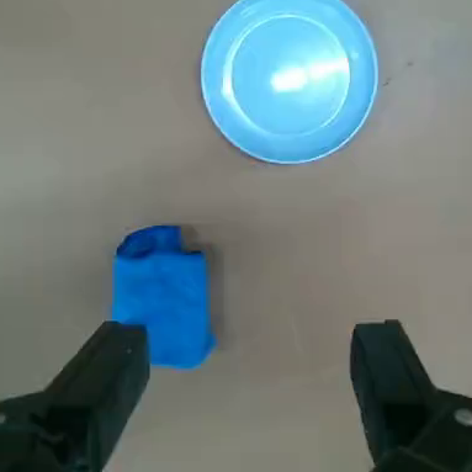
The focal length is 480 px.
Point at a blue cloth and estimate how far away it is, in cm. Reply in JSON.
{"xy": [160, 281], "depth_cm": 55.5}
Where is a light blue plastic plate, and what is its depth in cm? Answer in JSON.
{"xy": [288, 65], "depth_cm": 54.6}
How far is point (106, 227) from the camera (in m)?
0.587
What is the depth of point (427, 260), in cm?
58.7
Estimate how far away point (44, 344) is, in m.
0.613
